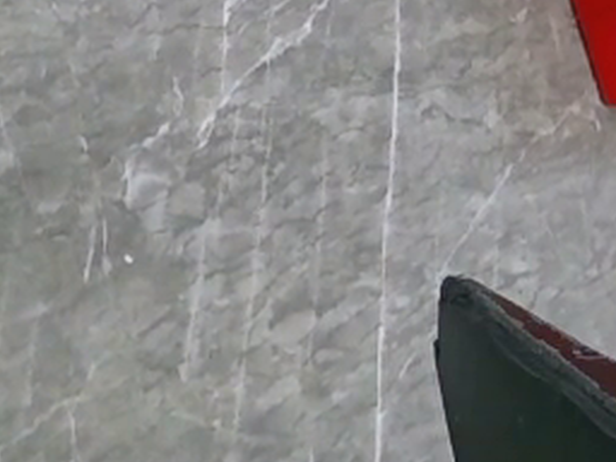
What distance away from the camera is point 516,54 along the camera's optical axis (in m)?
0.58

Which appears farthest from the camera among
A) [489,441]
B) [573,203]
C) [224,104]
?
[573,203]

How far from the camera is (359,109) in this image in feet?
1.66

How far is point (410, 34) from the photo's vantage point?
0.54 m

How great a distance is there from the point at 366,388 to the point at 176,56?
18.8cm

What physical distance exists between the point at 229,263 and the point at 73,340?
8.6 cm

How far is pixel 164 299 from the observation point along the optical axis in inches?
16.76

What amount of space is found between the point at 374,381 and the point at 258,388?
66 mm

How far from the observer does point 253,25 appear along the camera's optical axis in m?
0.48

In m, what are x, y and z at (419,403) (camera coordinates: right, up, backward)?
(0.055, -0.086, -0.491)

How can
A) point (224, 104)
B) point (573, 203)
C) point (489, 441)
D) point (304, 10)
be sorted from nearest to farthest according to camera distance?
point (489, 441), point (224, 104), point (304, 10), point (573, 203)

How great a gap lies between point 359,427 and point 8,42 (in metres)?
0.25

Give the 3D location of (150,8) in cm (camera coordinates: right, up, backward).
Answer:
(-7.7, 10.9, -44.9)

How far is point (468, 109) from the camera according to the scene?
549mm

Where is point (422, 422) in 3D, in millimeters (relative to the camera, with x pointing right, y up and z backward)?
(56, -96, -489)

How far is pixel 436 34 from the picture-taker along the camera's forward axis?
1.797 feet

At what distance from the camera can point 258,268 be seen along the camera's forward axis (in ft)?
1.49

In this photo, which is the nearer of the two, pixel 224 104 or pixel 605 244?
pixel 224 104

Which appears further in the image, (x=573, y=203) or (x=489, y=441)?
(x=573, y=203)

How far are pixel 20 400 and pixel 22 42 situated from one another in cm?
15.8

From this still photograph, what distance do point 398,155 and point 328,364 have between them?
12.3cm

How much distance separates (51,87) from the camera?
414 millimetres

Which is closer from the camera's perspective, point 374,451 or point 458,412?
point 458,412
